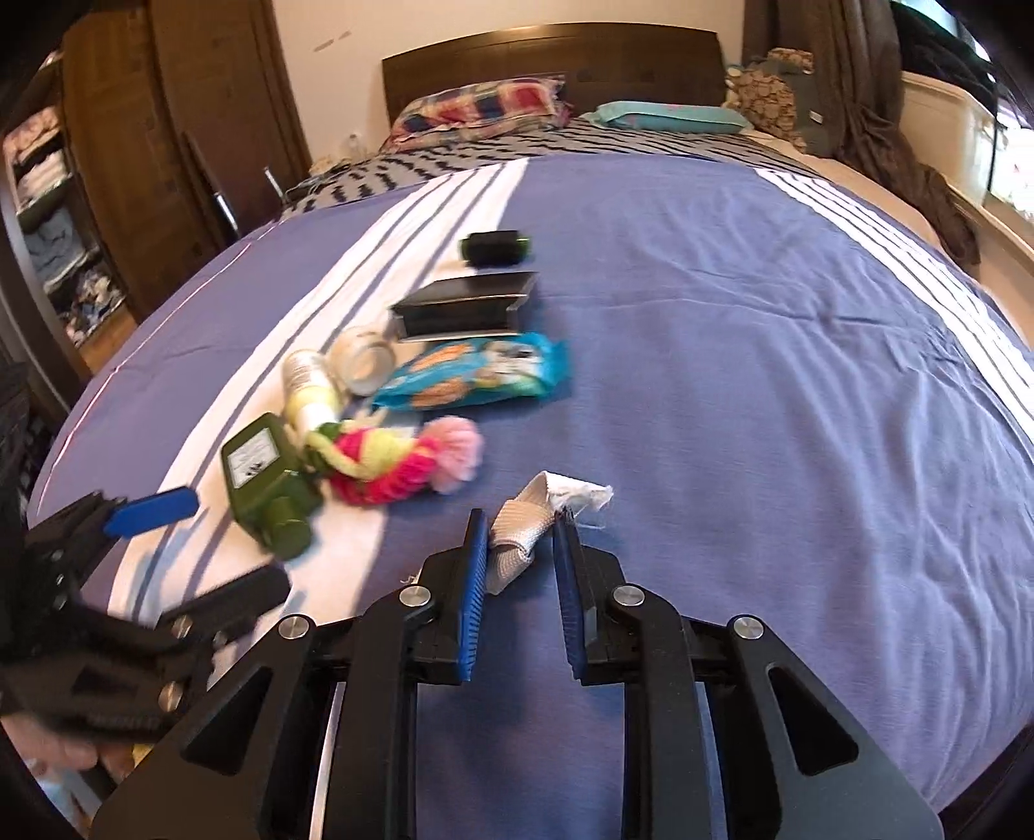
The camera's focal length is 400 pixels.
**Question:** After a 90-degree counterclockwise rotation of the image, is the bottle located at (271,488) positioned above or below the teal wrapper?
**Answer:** below

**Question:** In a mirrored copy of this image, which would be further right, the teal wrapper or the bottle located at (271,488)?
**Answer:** the bottle

